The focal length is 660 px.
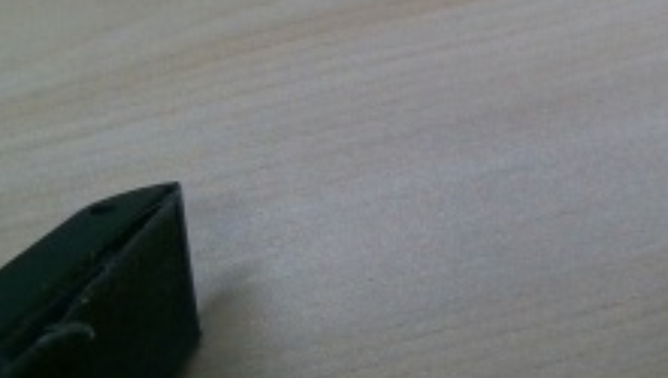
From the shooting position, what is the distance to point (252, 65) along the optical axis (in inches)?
4.89

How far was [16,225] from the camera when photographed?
118 mm

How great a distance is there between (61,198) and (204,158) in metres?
0.02

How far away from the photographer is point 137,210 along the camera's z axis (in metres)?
0.08

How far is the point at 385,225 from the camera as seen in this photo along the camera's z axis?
106mm

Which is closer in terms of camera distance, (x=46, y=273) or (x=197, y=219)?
(x=46, y=273)

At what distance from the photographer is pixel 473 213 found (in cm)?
10.5

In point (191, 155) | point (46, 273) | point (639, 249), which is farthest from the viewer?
point (191, 155)

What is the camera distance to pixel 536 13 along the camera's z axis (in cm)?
11.9

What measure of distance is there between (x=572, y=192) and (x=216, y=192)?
0.194 feet

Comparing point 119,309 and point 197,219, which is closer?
point 119,309

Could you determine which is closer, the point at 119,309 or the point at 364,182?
the point at 119,309

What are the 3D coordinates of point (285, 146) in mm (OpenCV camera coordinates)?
(-8, -7, 116)

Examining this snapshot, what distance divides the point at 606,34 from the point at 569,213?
3.7 centimetres

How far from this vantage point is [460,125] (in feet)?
0.37

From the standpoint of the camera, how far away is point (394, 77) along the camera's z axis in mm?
118

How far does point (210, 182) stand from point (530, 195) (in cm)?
5.4

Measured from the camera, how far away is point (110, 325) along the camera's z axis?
0.243 feet

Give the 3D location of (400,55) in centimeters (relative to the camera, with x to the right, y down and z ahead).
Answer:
(1.2, -2.4, 12.0)

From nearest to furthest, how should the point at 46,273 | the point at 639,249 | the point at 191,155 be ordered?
the point at 46,273 < the point at 639,249 < the point at 191,155

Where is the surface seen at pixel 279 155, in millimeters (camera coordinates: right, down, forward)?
(-9, -6, 115)

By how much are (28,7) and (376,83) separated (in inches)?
2.81
